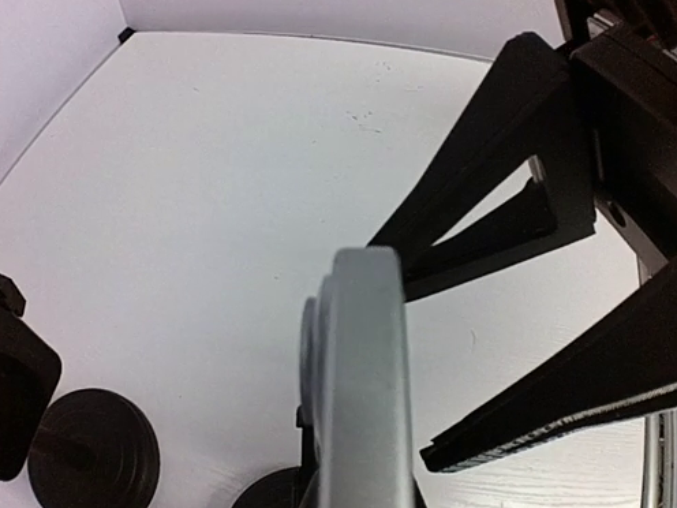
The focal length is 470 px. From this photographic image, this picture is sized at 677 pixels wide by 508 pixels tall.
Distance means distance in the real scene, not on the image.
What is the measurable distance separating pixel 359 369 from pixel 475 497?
0.267 metres

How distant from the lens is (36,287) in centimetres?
38.0

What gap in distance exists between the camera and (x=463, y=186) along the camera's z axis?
102 mm

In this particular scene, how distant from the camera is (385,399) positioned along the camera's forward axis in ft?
0.207

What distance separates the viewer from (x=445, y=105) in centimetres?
48.8

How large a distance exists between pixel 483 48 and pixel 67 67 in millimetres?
601

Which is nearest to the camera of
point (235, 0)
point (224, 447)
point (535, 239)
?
point (535, 239)

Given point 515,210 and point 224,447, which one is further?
point 224,447

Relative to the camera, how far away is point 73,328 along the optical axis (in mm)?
356

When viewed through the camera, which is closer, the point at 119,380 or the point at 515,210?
the point at 515,210

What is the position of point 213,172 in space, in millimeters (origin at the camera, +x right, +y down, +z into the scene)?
(-124, -80, 447)

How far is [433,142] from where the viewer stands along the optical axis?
17.94 inches

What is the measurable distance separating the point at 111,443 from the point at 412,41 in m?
0.591

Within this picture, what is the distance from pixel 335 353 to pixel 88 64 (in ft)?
2.413

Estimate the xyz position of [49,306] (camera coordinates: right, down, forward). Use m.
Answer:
(-0.265, 0.048, 0.368)

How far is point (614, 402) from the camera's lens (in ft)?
0.209

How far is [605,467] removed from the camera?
0.887 feet

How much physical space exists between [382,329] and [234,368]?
28.7 centimetres

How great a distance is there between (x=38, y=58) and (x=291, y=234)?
0.463 m

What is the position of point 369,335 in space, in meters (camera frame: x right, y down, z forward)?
(0.005, 0.012, 0.069)

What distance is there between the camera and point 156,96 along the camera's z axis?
529mm

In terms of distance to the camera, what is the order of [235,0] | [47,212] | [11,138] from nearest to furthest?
[47,212] < [11,138] < [235,0]

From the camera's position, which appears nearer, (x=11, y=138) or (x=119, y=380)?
(x=119, y=380)
